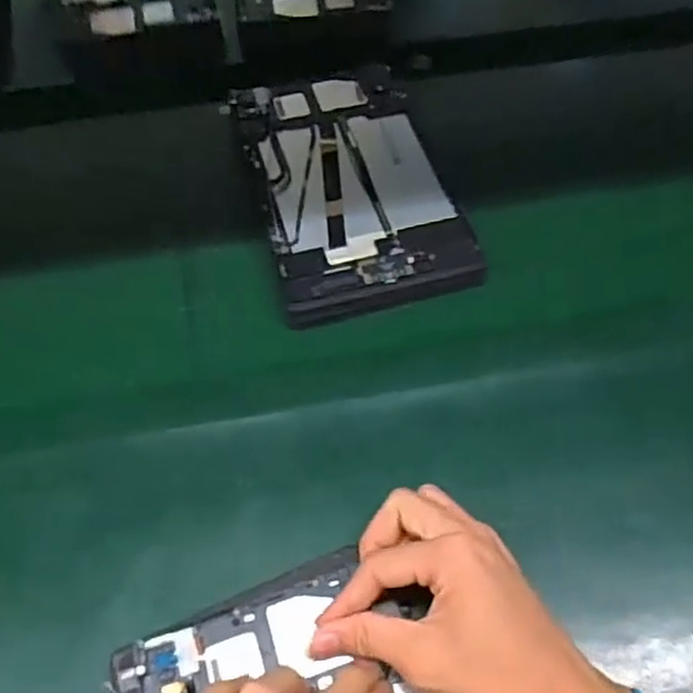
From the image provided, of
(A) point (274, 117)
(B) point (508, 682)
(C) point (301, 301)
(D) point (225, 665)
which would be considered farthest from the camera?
(A) point (274, 117)

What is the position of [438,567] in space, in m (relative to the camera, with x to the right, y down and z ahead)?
(0.046, 0.111, 0.351)

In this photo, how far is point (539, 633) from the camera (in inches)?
13.24

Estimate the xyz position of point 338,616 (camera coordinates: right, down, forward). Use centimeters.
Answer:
(-0.4, 14.2, 36.8)

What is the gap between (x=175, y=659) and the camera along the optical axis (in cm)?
38.0

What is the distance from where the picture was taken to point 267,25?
0.701 m

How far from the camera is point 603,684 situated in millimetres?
334

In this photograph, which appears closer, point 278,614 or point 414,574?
point 414,574

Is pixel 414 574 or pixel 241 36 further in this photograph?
pixel 241 36

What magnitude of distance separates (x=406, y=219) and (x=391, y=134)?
9.4 cm

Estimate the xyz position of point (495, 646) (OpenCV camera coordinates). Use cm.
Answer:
(7.1, 14.3, 33.4)

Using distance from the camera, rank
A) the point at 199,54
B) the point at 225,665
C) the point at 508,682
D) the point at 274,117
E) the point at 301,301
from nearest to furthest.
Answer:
the point at 508,682 < the point at 225,665 < the point at 301,301 < the point at 274,117 < the point at 199,54

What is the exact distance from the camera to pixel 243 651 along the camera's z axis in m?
0.383

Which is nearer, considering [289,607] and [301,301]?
[289,607]

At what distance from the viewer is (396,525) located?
39.3 centimetres

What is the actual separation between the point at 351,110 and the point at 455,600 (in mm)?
427

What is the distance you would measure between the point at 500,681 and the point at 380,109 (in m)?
0.461

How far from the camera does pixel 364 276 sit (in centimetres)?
51.3

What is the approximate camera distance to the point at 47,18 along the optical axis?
706 mm

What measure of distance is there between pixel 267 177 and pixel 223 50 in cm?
21.1

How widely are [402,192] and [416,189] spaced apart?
12 millimetres

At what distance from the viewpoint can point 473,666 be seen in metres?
0.335

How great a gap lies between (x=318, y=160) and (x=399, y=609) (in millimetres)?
357
